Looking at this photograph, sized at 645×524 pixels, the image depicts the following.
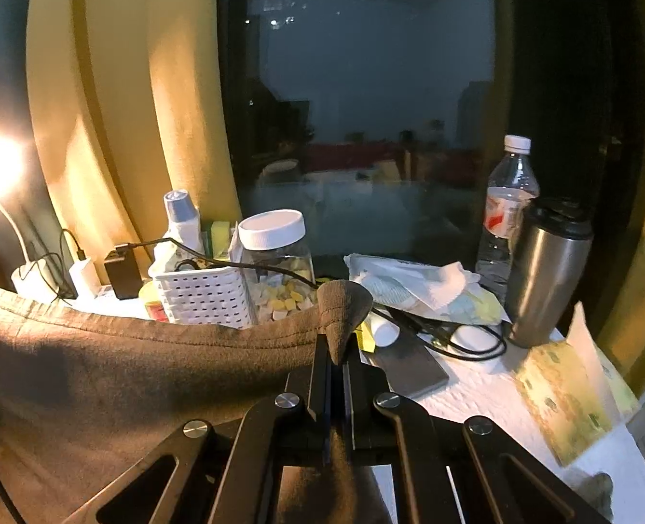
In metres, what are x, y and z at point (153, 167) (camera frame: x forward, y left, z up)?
(0.341, 0.229, 0.127)

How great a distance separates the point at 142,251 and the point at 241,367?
0.311 m

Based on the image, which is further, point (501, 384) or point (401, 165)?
point (401, 165)

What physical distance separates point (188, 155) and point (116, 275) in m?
0.215

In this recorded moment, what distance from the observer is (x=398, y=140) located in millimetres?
492

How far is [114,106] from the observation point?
0.876ft

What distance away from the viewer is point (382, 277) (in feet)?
0.942

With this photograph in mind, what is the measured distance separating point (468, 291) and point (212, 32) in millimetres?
369

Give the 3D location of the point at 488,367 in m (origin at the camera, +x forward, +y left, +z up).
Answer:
(0.263, -0.173, -0.111)

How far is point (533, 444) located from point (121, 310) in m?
0.523

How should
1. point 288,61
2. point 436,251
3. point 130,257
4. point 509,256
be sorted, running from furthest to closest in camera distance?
point 436,251, point 288,61, point 130,257, point 509,256

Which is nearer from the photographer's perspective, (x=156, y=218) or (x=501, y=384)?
(x=501, y=384)

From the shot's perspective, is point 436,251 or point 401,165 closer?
point 401,165

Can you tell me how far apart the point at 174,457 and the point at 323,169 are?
505 mm

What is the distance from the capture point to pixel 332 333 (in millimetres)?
116

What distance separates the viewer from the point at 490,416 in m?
0.221

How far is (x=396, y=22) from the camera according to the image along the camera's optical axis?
38.2cm

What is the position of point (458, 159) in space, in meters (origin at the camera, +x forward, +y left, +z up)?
(0.520, -0.266, 0.202)

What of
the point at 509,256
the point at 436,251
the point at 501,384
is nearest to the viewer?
the point at 501,384

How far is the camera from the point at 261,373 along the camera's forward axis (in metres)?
0.155

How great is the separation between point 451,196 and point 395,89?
242mm

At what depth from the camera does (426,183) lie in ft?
1.775

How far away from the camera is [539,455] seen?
16.9 cm
